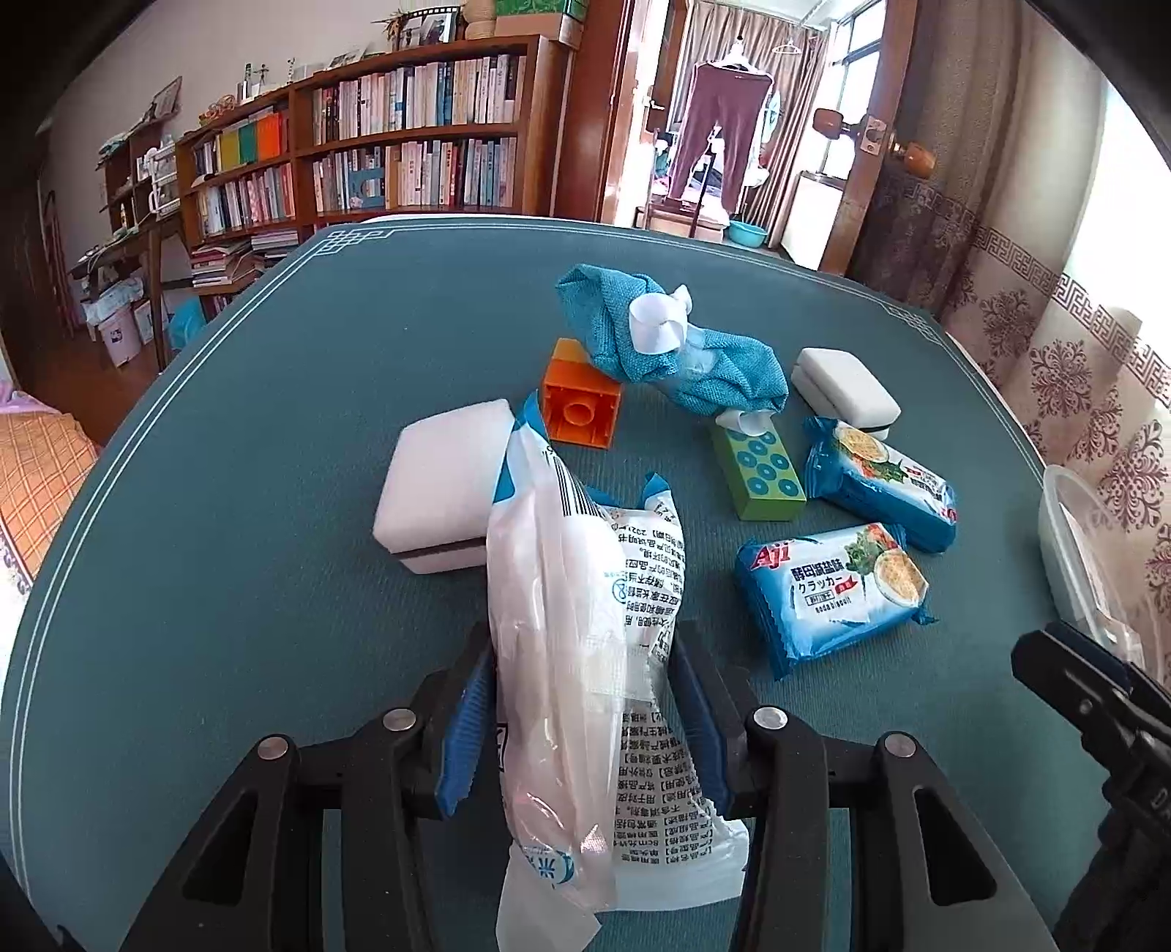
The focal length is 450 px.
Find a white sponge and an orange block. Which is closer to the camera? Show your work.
White sponge: pixel (446, 491), depth ≈ 14.2 cm
Orange block: pixel (581, 403), depth ≈ 18.5 cm
Comparison: 14.2 < 18.5
Closer: white sponge
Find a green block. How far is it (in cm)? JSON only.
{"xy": [761, 469], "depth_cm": 18.5}
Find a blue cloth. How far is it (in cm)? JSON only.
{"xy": [735, 371], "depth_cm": 18.1}
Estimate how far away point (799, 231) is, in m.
2.88
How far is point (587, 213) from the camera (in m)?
1.11
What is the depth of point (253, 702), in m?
0.11
